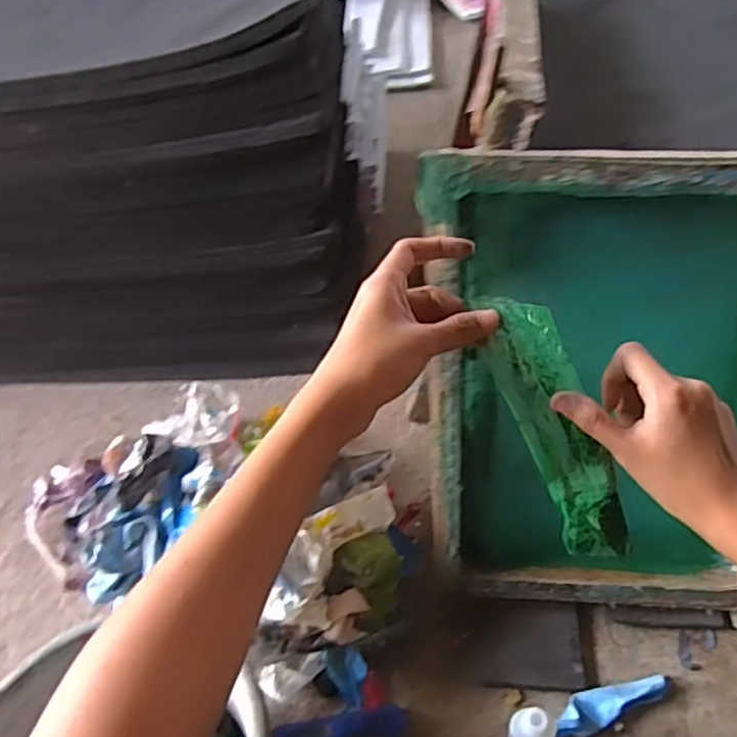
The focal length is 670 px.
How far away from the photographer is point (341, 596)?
655mm

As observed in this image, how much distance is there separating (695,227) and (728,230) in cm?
2.7

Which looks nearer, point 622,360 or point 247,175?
point 622,360

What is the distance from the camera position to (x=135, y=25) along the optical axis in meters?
0.759

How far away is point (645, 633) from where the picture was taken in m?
0.681

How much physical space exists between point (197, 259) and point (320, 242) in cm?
17.2

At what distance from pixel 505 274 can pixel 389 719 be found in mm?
442

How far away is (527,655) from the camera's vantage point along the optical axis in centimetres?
67.7

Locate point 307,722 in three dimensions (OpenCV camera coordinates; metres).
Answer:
(-0.058, 0.353, 0.668)

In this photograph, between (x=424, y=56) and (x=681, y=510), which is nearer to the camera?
(x=681, y=510)

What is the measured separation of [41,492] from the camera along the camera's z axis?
852 mm

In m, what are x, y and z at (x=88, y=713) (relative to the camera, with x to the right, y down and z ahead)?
(-0.096, 0.120, 0.242)

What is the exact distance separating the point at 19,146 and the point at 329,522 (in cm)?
50.1

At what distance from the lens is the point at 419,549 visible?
757 mm

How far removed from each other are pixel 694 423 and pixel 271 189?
1.803 ft

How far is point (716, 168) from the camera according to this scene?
0.512 m

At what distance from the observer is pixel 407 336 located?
14.34 inches

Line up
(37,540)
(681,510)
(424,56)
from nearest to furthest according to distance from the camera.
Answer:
(681,510)
(37,540)
(424,56)

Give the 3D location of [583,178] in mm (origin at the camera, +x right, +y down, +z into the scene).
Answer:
(174, -153, 532)

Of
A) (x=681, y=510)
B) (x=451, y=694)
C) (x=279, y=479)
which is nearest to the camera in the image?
(x=279, y=479)

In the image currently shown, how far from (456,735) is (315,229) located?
1.864 feet

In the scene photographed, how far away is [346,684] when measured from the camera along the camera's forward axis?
633 mm

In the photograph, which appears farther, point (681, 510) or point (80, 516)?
point (80, 516)
